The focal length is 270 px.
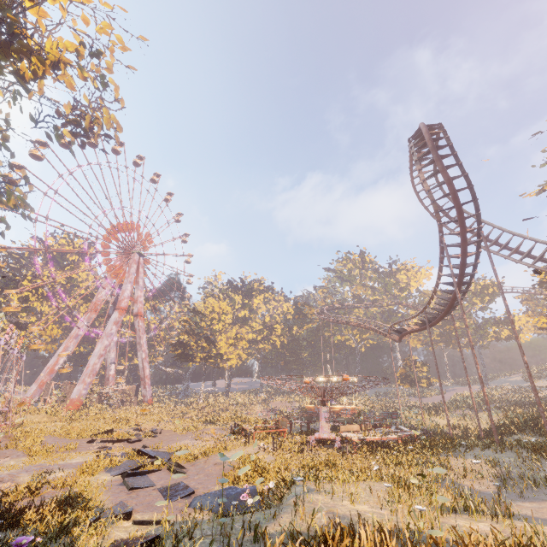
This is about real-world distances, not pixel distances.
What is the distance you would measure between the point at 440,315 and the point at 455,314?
131 feet

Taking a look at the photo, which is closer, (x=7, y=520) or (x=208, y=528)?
(x=208, y=528)

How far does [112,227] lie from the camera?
50531 millimetres

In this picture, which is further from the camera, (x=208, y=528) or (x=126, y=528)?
(x=126, y=528)

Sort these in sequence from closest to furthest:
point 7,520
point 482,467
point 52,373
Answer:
1. point 7,520
2. point 482,467
3. point 52,373

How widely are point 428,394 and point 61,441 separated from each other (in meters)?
55.2

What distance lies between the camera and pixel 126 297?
46.8 metres

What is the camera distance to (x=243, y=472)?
26.5 ft

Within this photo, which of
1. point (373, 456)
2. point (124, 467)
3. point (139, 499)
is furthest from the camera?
point (373, 456)

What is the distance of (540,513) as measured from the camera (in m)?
6.98

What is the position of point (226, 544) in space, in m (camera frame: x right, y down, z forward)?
(-0.78, 4.46, 4.51)

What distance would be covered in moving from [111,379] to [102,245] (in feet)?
80.2

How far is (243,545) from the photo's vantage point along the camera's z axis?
4.47 metres

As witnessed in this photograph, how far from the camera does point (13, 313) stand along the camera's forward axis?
46.9 m

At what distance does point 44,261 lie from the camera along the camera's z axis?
66000 mm

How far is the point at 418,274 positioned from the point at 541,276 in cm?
4565

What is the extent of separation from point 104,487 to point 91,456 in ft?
21.2

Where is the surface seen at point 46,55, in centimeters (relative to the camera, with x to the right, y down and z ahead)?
(-1333, -1282, 1606)

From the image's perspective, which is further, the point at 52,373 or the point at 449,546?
the point at 52,373

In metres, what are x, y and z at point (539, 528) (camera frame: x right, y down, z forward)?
(5.57, 5.34, 5.72)

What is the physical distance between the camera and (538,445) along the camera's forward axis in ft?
38.3

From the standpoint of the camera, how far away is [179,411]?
4253cm

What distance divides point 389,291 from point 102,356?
6363 cm
